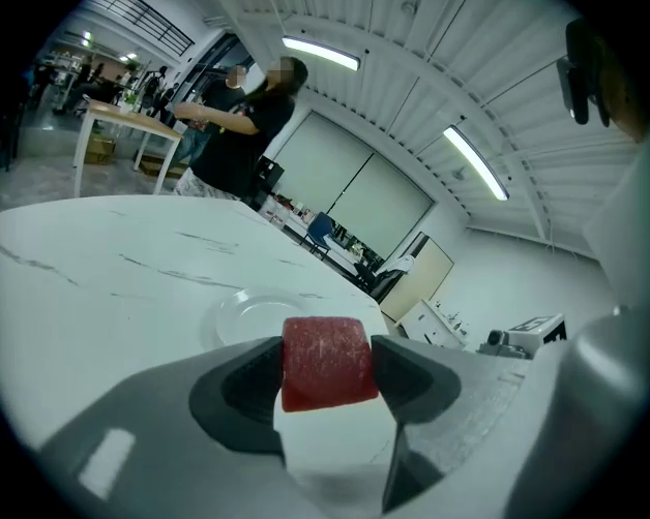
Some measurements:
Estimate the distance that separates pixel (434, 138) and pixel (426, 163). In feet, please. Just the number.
2.7
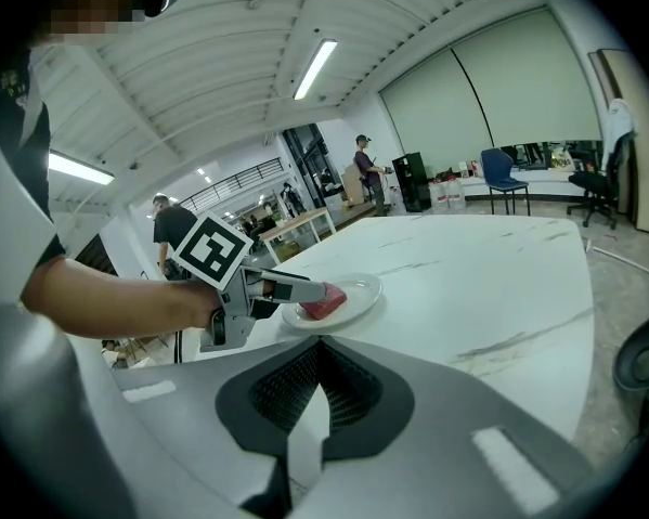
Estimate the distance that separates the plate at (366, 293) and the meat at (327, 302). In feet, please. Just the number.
0.2
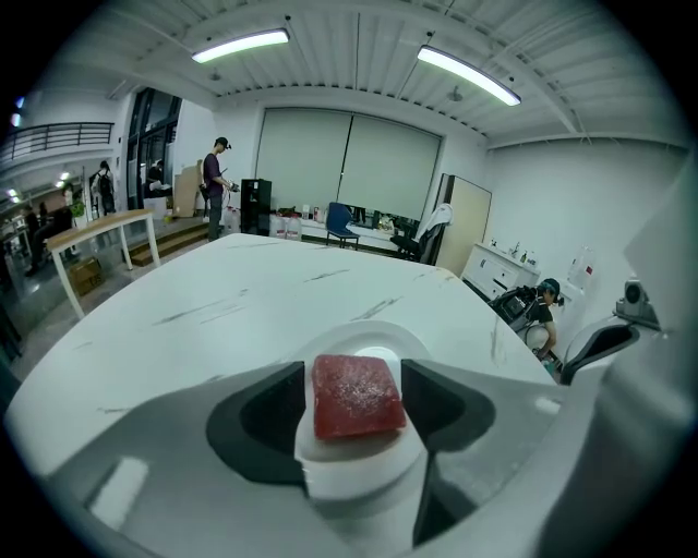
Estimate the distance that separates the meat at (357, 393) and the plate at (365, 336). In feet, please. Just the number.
0.3
